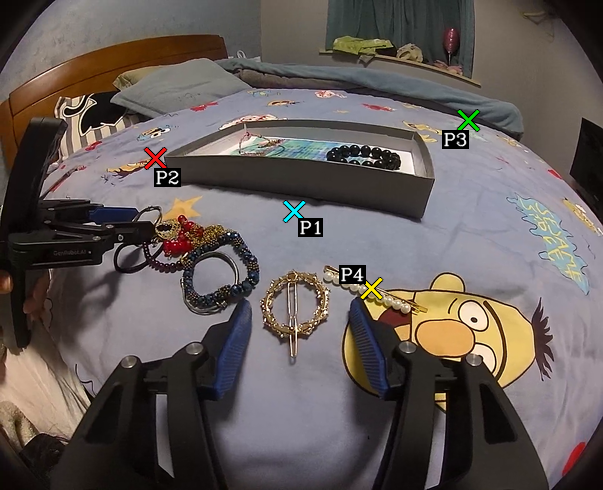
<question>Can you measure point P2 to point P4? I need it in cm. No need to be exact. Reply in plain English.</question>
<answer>Roughly 44 cm.</answer>
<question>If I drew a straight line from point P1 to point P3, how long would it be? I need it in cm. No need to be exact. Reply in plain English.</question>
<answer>120 cm</answer>
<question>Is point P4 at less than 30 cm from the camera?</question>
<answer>yes</answer>
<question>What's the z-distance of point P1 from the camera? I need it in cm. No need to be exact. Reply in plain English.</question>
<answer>That's 19 cm.</answer>
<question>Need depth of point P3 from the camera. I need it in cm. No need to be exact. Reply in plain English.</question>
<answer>Around 78 cm.</answer>
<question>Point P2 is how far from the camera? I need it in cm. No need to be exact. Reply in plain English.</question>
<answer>I'd say 36 cm.</answer>
